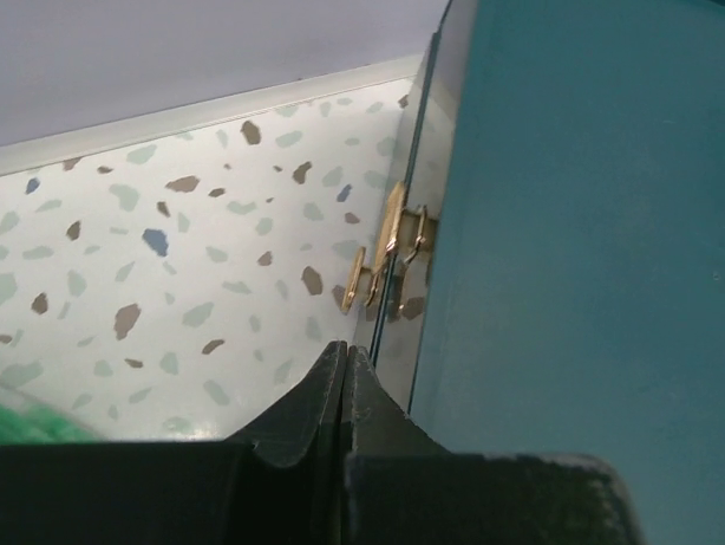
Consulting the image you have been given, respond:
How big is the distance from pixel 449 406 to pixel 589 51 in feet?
0.550

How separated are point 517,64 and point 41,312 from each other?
11.41 inches

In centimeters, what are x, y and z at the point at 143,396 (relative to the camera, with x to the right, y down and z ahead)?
(-12.8, 7.2, 26.9)

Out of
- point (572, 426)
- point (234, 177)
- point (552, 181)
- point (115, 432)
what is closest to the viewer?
point (572, 426)

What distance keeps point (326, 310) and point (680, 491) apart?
0.678 feet

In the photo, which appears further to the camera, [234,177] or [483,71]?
[234,177]

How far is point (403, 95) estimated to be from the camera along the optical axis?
369 mm

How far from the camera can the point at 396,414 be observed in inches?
3.50

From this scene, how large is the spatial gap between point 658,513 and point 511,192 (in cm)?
13.1

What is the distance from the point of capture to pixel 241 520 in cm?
3.6

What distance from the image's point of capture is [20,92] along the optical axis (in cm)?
28.0

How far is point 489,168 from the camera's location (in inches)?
7.25

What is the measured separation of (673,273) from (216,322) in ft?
0.805

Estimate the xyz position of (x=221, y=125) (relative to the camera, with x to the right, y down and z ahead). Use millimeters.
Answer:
(-101, -105, 332)

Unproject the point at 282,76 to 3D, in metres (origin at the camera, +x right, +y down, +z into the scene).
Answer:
(-0.062, -0.154, 0.363)

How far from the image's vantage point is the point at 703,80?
0.688ft

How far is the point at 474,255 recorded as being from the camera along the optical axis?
0.176m

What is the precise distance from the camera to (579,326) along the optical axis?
17.6 cm

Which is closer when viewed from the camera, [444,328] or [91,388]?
[444,328]

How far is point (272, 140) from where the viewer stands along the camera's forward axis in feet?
1.100

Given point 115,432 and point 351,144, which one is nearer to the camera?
point 115,432

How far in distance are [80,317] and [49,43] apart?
154 mm

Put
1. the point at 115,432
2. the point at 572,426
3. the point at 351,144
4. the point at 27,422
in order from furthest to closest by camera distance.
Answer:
1. the point at 351,144
2. the point at 115,432
3. the point at 27,422
4. the point at 572,426
